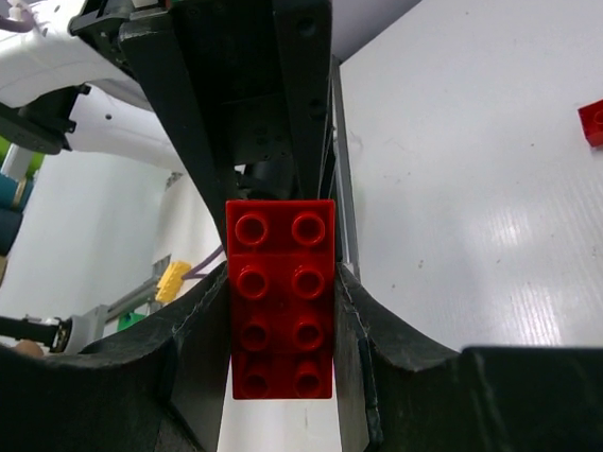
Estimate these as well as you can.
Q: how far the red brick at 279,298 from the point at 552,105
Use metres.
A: Roughly 0.397 metres.
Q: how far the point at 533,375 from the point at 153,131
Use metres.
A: Roughly 0.491 metres.
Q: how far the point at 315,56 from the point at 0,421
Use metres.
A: Roughly 0.148 metres.
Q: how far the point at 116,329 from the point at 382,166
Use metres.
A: Roughly 0.825 metres.
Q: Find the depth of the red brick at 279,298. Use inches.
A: Roughly 4.9 inches.
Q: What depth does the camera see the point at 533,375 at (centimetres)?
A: Roughly 3.3 centimetres.
